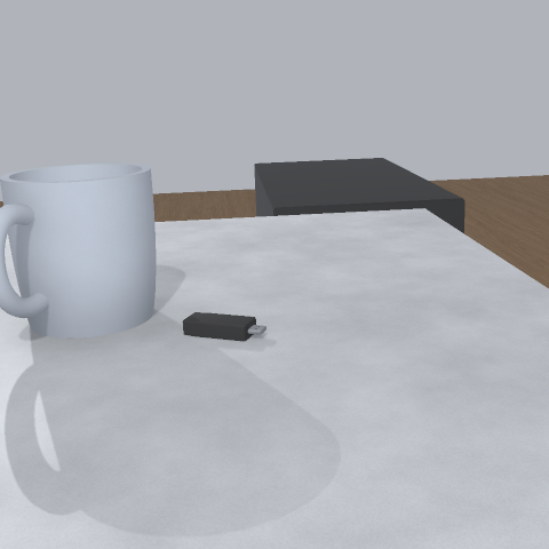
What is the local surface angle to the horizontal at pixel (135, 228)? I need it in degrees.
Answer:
Roughly 89 degrees
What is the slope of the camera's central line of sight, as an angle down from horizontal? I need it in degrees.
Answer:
Roughly 15 degrees
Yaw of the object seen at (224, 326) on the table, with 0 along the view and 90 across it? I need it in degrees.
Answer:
Roughly 68 degrees
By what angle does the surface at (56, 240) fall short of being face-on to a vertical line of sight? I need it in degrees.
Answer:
Roughly 89 degrees
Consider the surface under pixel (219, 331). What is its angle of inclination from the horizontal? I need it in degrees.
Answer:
Roughly 89 degrees
